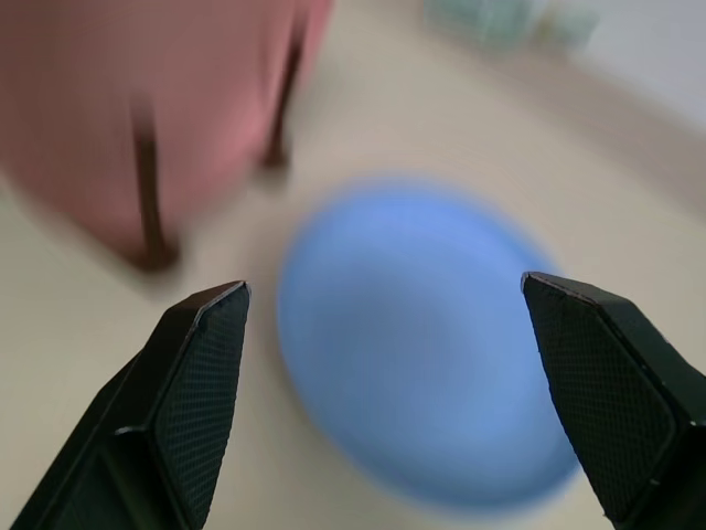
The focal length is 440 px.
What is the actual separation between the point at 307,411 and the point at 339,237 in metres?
0.10

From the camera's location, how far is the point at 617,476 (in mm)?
69

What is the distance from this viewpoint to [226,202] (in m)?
0.26

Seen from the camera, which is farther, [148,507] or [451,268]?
[451,268]

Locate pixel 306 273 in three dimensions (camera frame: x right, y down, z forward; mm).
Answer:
(-23, 5, 246)

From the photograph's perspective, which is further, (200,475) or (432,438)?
(432,438)

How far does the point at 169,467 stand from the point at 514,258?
28.7 cm

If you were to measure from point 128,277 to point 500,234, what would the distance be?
0.24 m

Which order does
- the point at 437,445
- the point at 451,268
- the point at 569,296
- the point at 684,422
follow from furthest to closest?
the point at 451,268
the point at 437,445
the point at 569,296
the point at 684,422

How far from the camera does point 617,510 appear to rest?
0.07 meters

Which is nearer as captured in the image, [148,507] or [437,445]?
[148,507]

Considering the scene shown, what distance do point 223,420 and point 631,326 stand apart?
0.07 meters

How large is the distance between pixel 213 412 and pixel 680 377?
74 millimetres

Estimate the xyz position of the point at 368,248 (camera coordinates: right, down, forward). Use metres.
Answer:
(0.013, -0.010, 0.270)

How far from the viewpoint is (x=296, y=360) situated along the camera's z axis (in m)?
0.22

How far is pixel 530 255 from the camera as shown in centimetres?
30.8

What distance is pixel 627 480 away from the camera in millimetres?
67

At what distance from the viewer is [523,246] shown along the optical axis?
310mm

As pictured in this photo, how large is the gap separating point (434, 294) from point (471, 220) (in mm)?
67

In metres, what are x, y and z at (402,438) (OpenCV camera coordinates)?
(0.026, 0.085, 0.211)

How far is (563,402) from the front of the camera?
8.6cm

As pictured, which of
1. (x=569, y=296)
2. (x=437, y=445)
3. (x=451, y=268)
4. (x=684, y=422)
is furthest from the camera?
(x=451, y=268)

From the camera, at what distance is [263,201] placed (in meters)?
0.27
